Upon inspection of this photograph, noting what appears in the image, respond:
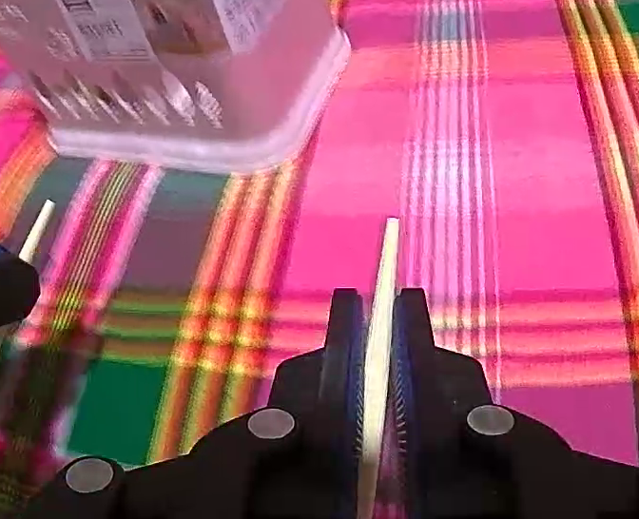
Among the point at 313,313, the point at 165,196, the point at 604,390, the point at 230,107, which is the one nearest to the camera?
the point at 604,390

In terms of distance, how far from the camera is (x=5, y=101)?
1.058 feet

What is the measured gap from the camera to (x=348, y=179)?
0.22 m

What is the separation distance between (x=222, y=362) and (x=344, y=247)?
57 millimetres

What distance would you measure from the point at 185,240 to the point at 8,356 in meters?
0.09

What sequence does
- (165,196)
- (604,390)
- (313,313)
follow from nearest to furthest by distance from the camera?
1. (604,390)
2. (313,313)
3. (165,196)

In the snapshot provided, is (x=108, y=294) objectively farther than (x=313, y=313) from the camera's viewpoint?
Yes

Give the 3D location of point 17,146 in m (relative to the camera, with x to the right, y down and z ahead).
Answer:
(-0.167, -0.055, 0.287)

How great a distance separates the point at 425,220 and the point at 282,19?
94mm

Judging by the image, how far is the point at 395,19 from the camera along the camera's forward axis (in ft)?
0.90

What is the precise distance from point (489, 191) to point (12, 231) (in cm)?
21.0

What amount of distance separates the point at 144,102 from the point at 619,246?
189 millimetres

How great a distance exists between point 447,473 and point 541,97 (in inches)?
7.33

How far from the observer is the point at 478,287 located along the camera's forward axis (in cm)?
17.9

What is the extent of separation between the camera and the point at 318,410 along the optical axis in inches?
3.40

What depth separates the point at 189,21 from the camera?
0.590 ft

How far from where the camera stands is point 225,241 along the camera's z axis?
0.705ft

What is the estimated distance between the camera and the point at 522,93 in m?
0.22

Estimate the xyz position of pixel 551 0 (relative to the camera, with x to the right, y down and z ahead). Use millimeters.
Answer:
(116, -128, 256)

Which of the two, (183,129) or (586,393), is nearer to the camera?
(586,393)

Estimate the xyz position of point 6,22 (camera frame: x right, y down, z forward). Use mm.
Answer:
(-139, -96, 213)

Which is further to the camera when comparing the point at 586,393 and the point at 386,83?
the point at 386,83

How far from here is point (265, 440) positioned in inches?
3.12
